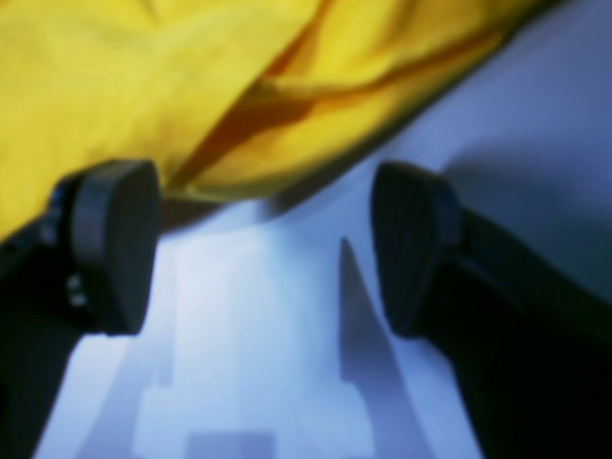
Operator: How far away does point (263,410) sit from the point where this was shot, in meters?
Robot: approximately 0.170 m
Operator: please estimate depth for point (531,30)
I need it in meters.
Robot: approximately 0.146 m
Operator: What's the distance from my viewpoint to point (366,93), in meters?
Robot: approximately 0.143 m
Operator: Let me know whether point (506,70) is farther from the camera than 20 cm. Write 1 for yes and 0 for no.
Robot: 0
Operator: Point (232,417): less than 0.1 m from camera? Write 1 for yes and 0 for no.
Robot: 0
